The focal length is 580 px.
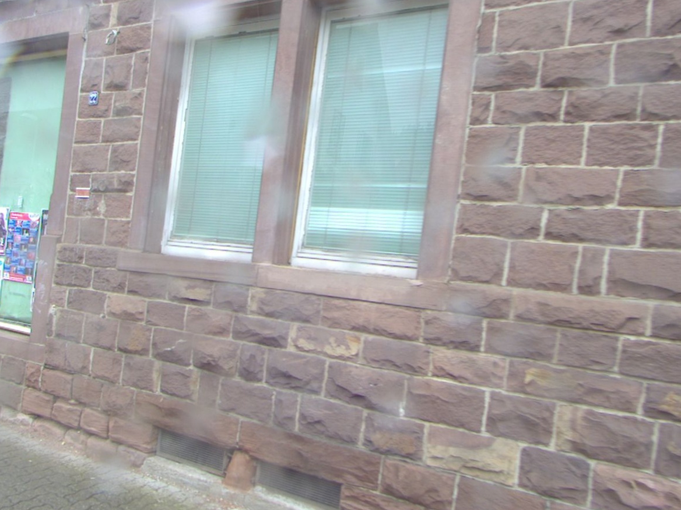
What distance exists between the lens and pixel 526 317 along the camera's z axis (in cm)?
282

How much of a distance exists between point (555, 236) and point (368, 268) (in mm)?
1060

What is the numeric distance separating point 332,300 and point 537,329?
1.11 metres

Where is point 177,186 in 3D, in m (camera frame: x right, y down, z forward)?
(-1.21, -0.49, 4.23)

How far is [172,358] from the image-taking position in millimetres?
3680

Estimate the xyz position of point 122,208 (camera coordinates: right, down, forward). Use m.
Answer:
(-1.58, -0.32, 4.10)

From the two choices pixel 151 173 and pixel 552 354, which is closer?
pixel 552 354

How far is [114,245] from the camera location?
4.08 metres

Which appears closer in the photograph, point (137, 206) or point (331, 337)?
point (331, 337)

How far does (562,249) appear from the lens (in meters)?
2.85

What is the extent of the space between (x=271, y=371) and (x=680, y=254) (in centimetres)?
211

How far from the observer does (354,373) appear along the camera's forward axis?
124 inches

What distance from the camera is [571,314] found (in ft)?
9.02

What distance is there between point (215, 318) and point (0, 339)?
2211 mm

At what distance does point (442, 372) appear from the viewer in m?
2.97

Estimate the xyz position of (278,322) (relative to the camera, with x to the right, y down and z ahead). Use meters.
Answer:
(-0.38, 0.40, 3.46)

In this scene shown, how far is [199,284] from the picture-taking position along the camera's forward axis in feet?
12.2

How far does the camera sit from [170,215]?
422 centimetres

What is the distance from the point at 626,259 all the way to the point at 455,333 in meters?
0.83

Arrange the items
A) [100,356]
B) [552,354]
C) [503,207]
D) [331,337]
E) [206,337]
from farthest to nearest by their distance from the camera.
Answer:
[100,356] → [206,337] → [331,337] → [503,207] → [552,354]

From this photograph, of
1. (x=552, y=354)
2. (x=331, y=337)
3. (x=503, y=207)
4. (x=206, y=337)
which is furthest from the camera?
(x=206, y=337)

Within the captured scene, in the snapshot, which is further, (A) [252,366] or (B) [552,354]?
(A) [252,366]

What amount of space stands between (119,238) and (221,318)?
1.12 metres
